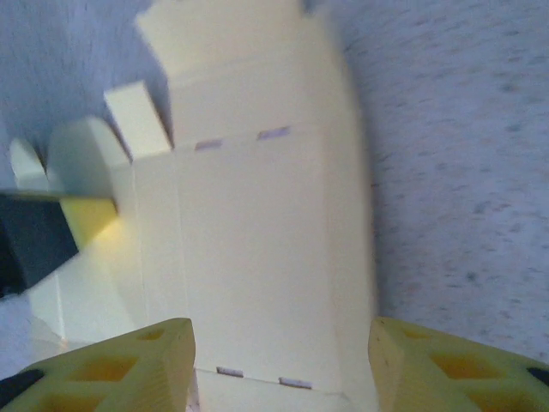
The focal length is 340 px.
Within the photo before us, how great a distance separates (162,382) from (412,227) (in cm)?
13.2

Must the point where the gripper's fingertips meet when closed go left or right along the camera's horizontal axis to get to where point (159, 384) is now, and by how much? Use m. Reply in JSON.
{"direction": "left", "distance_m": 0.026}

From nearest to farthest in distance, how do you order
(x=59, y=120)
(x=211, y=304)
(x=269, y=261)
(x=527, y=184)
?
(x=527, y=184) < (x=269, y=261) < (x=211, y=304) < (x=59, y=120)

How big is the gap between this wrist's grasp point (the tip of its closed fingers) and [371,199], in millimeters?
99

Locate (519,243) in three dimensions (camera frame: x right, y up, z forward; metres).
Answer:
(0.106, -0.015, 0.145)

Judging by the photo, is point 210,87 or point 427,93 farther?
point 210,87

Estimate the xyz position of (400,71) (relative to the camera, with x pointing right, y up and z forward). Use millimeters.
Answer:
(60, 66, 161)

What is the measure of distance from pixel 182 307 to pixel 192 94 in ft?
0.463

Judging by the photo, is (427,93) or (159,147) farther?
(159,147)

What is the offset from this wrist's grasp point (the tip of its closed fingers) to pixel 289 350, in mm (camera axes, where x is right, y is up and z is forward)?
(7, -48, 103)

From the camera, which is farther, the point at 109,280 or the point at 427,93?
the point at 109,280

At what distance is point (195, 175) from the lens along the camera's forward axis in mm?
217

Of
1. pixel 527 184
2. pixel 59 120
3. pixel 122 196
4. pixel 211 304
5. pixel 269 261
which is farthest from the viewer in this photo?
pixel 59 120

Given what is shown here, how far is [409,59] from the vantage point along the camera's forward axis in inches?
6.24

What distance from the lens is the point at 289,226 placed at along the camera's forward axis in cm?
19.1

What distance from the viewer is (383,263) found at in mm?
170

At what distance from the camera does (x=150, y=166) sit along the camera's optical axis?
233 millimetres

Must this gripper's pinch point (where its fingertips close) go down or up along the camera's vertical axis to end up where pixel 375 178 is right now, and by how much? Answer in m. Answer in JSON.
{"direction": "up", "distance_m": 0.050}

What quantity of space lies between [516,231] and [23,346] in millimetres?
402

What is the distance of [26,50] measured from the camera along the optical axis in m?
0.284

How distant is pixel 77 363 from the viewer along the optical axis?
67 millimetres

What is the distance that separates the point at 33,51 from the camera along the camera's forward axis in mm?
280

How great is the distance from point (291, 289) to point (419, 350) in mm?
126

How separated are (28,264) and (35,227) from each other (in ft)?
0.073

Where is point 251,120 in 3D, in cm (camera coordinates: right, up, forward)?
(-1.4, 5.2, 19.7)

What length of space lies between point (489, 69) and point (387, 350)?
0.134 meters

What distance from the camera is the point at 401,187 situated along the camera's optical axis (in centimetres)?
16.4
